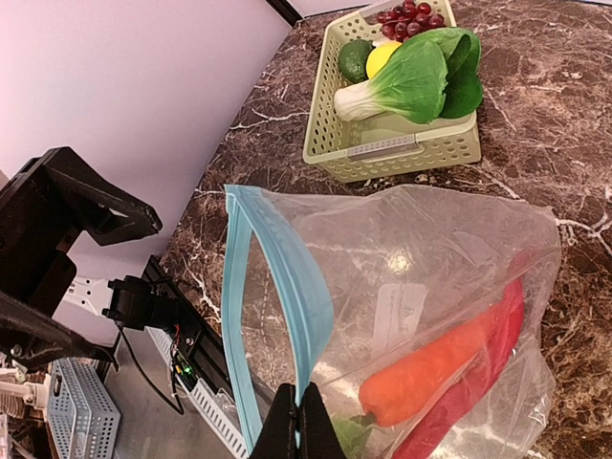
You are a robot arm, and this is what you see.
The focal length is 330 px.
Q1. Which has the larger distance to the camera, the spot at (x=87, y=100) or the spot at (x=150, y=142)?
A1. The spot at (x=150, y=142)

Q2. What's the spatial distance between the spot at (x=150, y=142) and the spot at (x=113, y=168)? No need to be exact. Say it as you would aloud.
A2. Four inches

Q3. Give the depth of the spot at (x=530, y=341) relative to the camera. No need to be exact. Say it as you would aloud.
A3. Nine inches

Q4. Determine the distance from the spot at (x=530, y=341) to the spot at (x=87, y=100). No need to be exact. Say it as you would aloud.
A4. Thirty-one inches

Q5. Give the depth of the spot at (x=113, y=168) relative to the camera. No need to be exact. Say it as you would aloud.
A5. Twenty-four inches

Q6. Find the depth of the spot at (x=485, y=122). No need to be exact. Say it as you would aloud.
A6. Thirteen inches

Q7. Distance between the spot at (x=156, y=126) and the spot at (x=485, y=122) please
No need to be exact. Say it as you would aloud.
A7. Twenty-five inches

